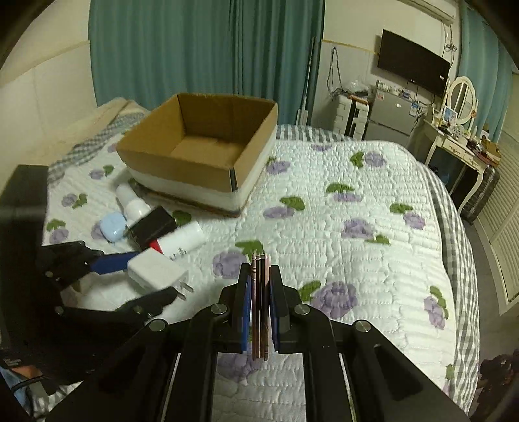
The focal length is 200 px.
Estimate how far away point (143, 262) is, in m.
0.166
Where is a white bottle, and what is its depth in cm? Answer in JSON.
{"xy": [183, 239], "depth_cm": 25.0}
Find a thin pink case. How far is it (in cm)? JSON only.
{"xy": [259, 292], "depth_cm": 9.9}
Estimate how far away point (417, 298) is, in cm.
14.0
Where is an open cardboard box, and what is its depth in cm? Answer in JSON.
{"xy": [201, 149], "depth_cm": 38.8}
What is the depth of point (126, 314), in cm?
9.9
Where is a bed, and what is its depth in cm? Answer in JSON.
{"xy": [373, 227], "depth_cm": 23.2}
